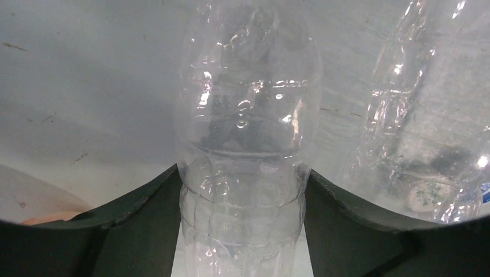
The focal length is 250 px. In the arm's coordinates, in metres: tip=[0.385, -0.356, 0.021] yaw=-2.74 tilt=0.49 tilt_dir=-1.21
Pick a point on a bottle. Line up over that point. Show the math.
Bottle: pixel (249, 101)
Going straight down, the gripper lands at: (242, 168)
Offset right in the picture: about 0.003 m
Offset up in the picture: about 0.040 m
Picture right, in the arm's axes = (cos(yaw), sin(yaw)) = (cos(-2.74), sin(-2.74)) = (-0.920, -0.391)
Picture up, in the arm's axes = (-sin(yaw), cos(yaw)) = (0.391, -0.920)
Move = offset right * picture right + offset up * picture up = 0.003 * (-0.920, -0.391) + 0.040 * (0.391, -0.920) = (0.013, -0.038) m
Target = tip + move = (0.385, -0.356) + (0.013, -0.038) = (0.398, -0.394) m
Distance to move = sqrt(0.013^2 + (-0.038)^2) = 0.040 m
Lined up before the move (within 0.02 m)? 0.040 >= 0.02, so no
